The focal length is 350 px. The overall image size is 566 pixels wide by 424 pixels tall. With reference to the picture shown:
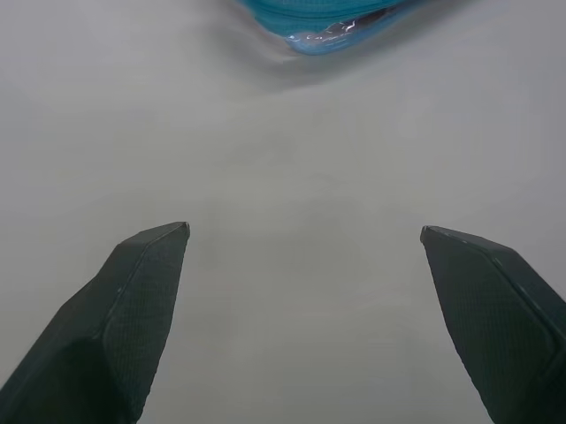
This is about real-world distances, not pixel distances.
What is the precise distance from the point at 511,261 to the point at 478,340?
1.8 centimetres

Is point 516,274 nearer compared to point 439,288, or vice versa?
point 516,274

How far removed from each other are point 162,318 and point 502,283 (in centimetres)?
7.1

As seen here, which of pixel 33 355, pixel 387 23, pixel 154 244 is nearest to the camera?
pixel 33 355

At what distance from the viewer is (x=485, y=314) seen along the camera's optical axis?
0.230 ft

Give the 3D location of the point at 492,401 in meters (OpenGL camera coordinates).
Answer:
(0.042, -0.038, -0.067)

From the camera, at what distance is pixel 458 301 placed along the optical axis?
0.08 meters

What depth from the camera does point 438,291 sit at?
0.09m

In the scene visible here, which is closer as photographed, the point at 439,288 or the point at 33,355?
the point at 33,355

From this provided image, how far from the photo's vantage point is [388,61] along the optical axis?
0.556 feet

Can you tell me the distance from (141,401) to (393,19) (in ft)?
0.62

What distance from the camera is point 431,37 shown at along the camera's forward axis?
170 mm

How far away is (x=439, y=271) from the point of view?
0.09m

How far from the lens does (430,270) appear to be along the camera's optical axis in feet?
0.30

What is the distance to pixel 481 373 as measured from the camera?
0.231 feet

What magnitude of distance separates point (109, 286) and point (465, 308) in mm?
75

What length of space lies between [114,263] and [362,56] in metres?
0.16

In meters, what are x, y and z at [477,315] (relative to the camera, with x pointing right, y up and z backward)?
(0.042, -0.022, -0.073)

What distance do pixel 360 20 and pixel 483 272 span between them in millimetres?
149

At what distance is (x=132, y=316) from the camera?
6.4 cm

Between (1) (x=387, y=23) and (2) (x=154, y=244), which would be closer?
(2) (x=154, y=244)

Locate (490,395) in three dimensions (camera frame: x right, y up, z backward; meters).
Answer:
(0.041, -0.037, -0.067)

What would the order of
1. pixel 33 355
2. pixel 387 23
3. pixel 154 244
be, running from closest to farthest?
pixel 33 355, pixel 154 244, pixel 387 23
